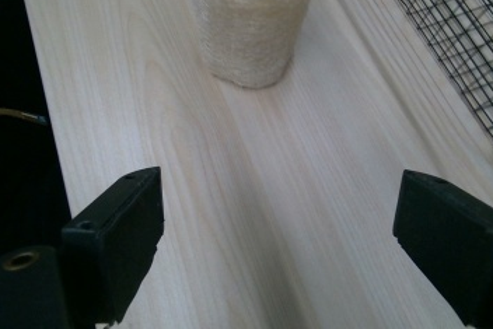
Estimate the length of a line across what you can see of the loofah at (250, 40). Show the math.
True span ≈ 5.3 cm
Endpoints: (200, 40), (294, 40)
Span in the image = 294 - 200 = 94 px
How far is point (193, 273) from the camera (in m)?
0.163
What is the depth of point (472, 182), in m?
0.175
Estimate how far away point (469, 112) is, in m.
0.187
